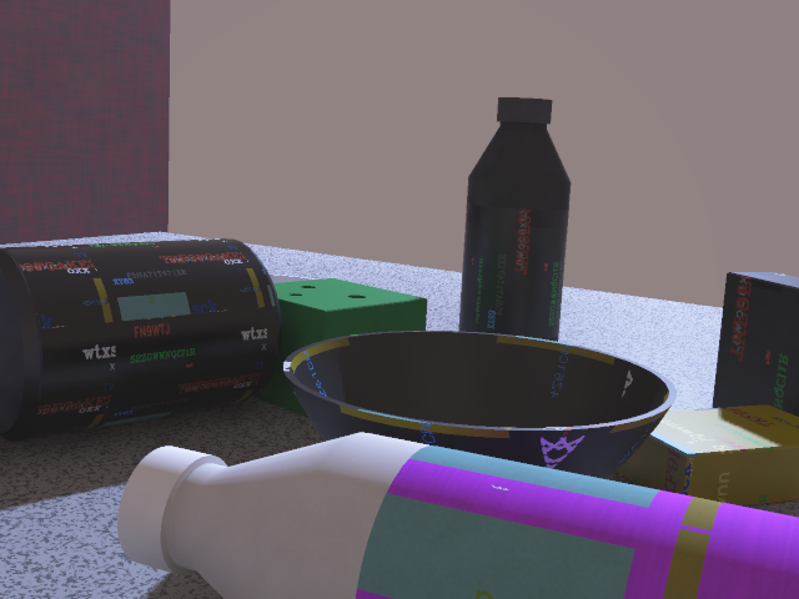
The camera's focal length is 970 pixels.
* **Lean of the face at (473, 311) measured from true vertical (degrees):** 0°
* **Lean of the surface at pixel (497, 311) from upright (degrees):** 0°
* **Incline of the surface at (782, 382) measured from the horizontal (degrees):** 90°
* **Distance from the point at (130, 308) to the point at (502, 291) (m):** 0.227 meters
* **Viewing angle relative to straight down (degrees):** 80°
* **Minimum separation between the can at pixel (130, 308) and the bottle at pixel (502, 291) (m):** 0.152 meters
